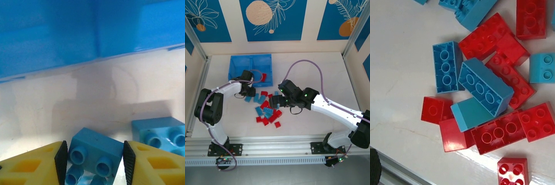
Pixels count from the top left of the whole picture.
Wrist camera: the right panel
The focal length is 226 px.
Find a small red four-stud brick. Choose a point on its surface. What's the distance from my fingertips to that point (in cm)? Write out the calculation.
Where the fingertips would meet: pixel (487, 160), depth ~ 9.4 cm
Small red four-stud brick: pixel (512, 174), depth ~ 25.2 cm
Forward = object depth - fingertip depth = 25.2 - 9.4 = 15.8 cm
Right of the fingertips ~ 3.0 cm
Down from the fingertips ~ 7.2 cm
Distance = sqrt(forward**2 + right**2 + down**2) = sqrt(15.8**2 + 3.0**2 + 7.2**2) = 17.6 cm
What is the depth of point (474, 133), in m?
0.27
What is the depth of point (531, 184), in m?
0.26
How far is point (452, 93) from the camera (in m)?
0.30
